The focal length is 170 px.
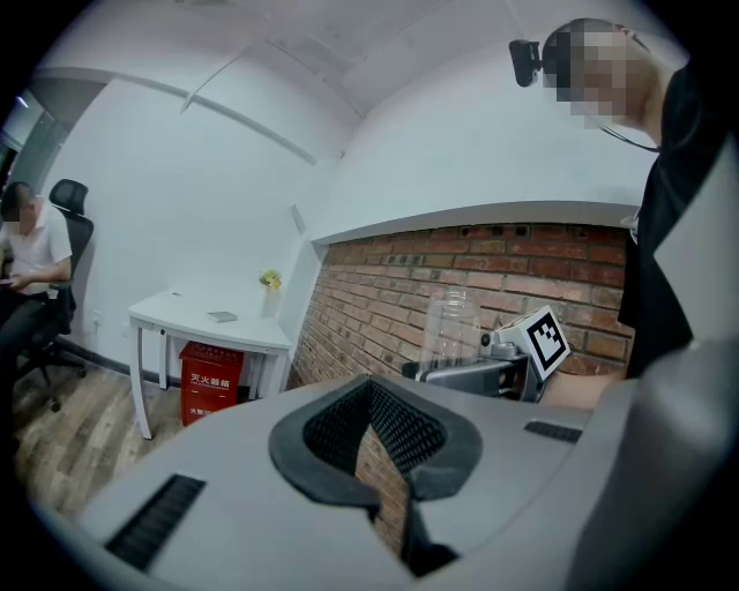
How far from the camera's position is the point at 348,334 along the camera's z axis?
880 mm

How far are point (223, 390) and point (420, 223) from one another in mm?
1350

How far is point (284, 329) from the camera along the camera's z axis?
1234mm

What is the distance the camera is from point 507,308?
16.62 inches

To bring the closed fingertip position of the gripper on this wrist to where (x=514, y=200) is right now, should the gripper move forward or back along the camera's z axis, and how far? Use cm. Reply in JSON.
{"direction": "forward", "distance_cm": 22.8}

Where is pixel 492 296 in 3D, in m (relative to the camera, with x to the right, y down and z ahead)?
(0.369, 0.005, 0.462)

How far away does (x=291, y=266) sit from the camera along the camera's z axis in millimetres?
1244

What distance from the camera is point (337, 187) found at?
1.203 m

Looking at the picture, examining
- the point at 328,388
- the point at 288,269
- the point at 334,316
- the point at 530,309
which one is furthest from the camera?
the point at 288,269

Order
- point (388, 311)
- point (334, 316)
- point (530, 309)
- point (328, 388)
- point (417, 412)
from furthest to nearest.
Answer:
point (334, 316), point (388, 311), point (530, 309), point (328, 388), point (417, 412)

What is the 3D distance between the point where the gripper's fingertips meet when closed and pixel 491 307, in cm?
49.6

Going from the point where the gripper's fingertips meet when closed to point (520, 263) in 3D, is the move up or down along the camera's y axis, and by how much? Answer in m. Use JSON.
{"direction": "up", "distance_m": 0.144}

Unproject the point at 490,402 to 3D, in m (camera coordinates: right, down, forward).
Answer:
(0.058, 0.053, 0.067)

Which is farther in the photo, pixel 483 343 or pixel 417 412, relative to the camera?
pixel 483 343

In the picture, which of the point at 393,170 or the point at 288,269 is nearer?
the point at 393,170

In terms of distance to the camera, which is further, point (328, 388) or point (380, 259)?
point (380, 259)

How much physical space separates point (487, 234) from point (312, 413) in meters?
0.664

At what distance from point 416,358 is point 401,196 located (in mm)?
630

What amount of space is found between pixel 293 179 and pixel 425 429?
164.4 cm

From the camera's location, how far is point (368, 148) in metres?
1.044

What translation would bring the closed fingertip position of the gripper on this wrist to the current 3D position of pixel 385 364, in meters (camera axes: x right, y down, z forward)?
(0.054, 0.230, 0.565)

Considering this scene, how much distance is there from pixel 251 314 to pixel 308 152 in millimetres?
1397

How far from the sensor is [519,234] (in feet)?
1.416

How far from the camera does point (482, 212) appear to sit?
0.438m

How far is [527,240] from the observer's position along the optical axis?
0.412 m

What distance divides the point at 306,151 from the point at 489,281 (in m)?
1.632

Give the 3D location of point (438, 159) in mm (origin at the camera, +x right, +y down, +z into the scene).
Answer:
(266, -526, 554)
